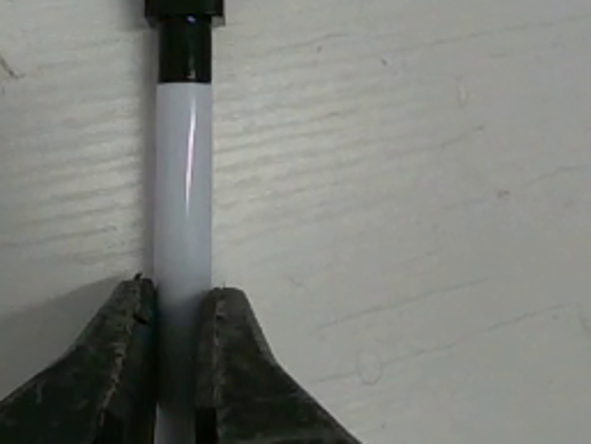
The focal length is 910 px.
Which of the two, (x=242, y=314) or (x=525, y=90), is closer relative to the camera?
(x=242, y=314)

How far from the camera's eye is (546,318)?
0.176 meters

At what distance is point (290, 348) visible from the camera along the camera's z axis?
0.158 m

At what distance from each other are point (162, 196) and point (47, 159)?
20 mm

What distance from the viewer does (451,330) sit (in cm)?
16.9

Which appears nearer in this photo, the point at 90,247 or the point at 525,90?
the point at 90,247

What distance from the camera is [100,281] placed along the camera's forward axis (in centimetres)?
14.7

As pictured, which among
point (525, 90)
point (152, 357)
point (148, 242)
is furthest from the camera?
point (525, 90)

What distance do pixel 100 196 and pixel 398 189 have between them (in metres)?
0.054

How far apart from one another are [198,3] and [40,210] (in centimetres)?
4.2

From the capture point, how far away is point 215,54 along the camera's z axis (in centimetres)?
15.3

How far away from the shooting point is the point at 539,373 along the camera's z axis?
0.577 feet

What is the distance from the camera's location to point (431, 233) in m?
0.167

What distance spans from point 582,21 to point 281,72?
0.205 ft

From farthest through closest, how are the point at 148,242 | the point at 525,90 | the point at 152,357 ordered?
the point at 525,90 → the point at 148,242 → the point at 152,357

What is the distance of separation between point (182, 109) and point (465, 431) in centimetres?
8.0

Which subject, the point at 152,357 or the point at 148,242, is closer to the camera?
the point at 152,357

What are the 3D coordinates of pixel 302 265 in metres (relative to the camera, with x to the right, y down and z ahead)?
(0.001, 0.008, 0.159)

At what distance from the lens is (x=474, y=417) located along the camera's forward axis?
0.561 ft

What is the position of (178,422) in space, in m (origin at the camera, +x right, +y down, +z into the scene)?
(-0.019, 0.032, 0.145)

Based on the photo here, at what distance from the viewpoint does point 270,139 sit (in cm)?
15.6

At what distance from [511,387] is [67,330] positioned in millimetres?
84

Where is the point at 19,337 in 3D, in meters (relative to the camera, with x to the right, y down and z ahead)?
(-0.045, 0.019, 0.142)
